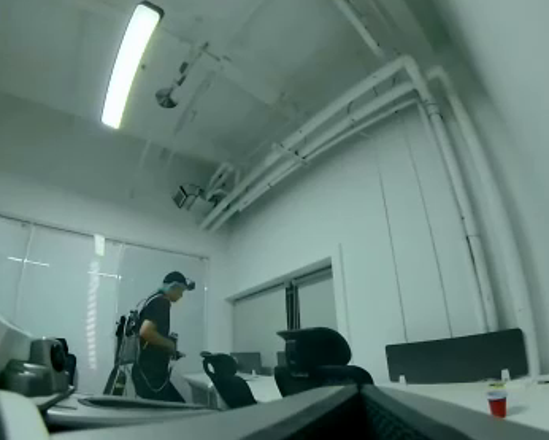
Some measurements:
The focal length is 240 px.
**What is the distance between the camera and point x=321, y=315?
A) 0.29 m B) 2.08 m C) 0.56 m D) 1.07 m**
B) 2.08 m

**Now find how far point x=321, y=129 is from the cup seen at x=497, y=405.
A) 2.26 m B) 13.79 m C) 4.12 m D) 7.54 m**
A) 2.26 m

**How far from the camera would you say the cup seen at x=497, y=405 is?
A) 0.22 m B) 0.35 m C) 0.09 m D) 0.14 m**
B) 0.35 m

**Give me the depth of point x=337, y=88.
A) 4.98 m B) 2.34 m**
B) 2.34 m

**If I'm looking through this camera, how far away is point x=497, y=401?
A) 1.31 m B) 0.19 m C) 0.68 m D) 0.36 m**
D) 0.36 m

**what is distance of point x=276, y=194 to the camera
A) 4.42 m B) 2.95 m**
B) 2.95 m

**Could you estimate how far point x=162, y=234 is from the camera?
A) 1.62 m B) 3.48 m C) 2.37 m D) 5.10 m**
B) 3.48 m

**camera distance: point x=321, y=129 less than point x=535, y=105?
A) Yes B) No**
B) No

